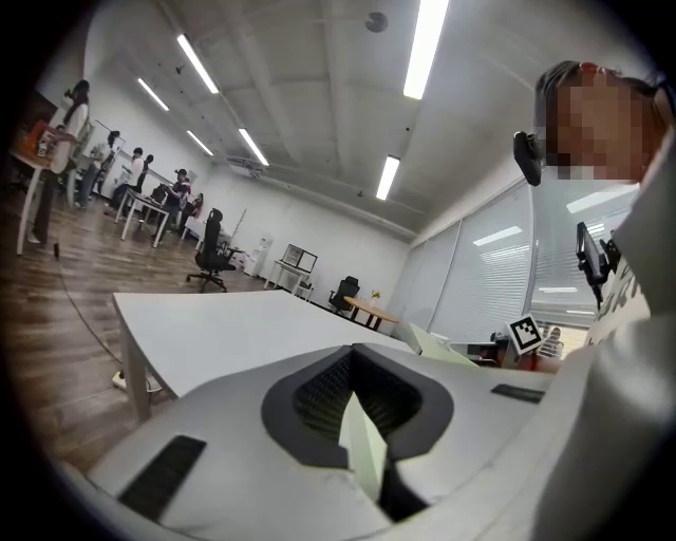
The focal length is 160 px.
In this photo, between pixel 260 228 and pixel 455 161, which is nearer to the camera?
pixel 455 161

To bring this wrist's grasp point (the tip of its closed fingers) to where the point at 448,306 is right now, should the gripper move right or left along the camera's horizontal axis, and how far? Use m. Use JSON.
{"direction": "right", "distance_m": 1.128}

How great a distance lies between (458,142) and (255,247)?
5423mm

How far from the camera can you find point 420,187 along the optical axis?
3398 mm

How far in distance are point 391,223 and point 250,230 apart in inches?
163.19

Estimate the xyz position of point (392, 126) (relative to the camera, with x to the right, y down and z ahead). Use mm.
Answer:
(835, -2577, 2285)

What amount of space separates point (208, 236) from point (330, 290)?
2.997 metres

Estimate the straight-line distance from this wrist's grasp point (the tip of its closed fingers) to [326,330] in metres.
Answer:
0.648

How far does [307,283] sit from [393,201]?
120.42 inches

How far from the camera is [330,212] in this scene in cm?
455.8

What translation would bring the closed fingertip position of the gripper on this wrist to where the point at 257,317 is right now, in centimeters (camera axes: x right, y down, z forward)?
(-31.8, 12.2, 38.8)

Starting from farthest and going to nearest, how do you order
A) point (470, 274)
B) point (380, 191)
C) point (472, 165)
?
point (380, 191)
point (472, 165)
point (470, 274)

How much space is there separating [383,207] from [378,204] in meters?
0.182

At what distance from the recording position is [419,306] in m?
2.273

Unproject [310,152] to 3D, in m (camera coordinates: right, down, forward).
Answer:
(-1.014, -3.186, 3.812)

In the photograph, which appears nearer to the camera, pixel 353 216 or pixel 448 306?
pixel 448 306

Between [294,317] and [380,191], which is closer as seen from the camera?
[294,317]

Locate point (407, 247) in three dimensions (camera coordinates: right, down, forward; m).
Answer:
(1.737, -0.558, 4.383)

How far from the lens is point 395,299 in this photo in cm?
362.5

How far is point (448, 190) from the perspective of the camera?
9.467 feet

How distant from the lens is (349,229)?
4472mm

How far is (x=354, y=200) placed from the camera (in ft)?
14.807

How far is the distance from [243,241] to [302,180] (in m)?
2.665

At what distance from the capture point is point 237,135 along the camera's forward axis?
3.274 meters

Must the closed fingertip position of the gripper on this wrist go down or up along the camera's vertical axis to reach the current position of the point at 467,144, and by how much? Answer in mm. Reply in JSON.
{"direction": "up", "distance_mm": 2066}

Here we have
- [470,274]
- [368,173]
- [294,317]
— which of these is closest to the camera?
[294,317]

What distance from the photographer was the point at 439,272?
2.120m
